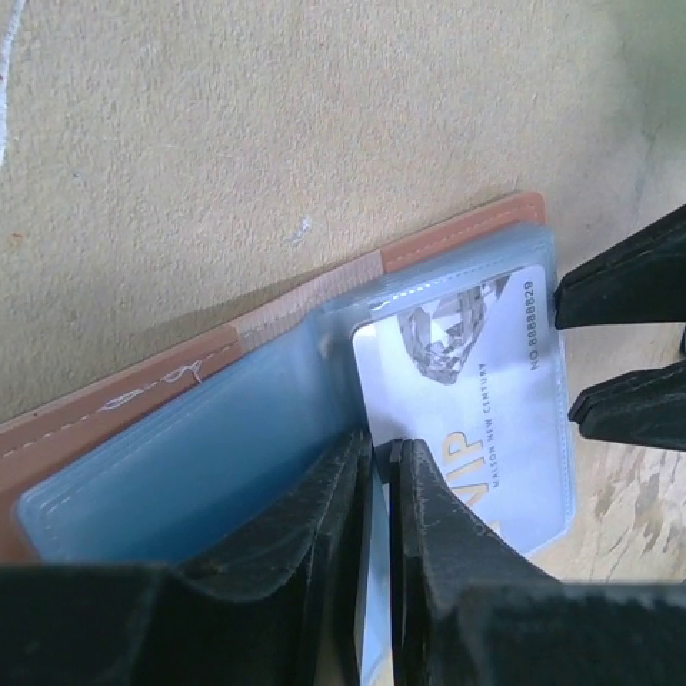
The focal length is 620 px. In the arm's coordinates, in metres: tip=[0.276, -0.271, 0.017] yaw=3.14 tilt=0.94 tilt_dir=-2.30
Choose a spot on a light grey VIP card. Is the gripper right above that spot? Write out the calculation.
Light grey VIP card: pixel (460, 358)
Where the gripper would land: (353, 437)
Offset right in the image ~ 0.018 m
Offset up in the image ~ 0.022 m
Image right, in the arm's axes = (cos(yaw), sin(yaw)) = (cos(3.14), sin(3.14)) = (-1.000, 0.002)
Image up, in the arm's axes = (-sin(yaw), cos(yaw)) = (-0.002, -1.000)
Move = offset right * image right + offset up * image up = 0.018 * (-1.000, 0.002) + 0.022 * (-0.002, -1.000) = (-0.018, -0.022) m
Goal = tip + move = (0.276, -0.271) + (-0.018, -0.022) = (0.258, -0.293) m
Distance to move = sqrt((-0.018)**2 + (-0.022)**2) = 0.028 m
Lined up (within 0.02 m)? 0.028 >= 0.02, so no
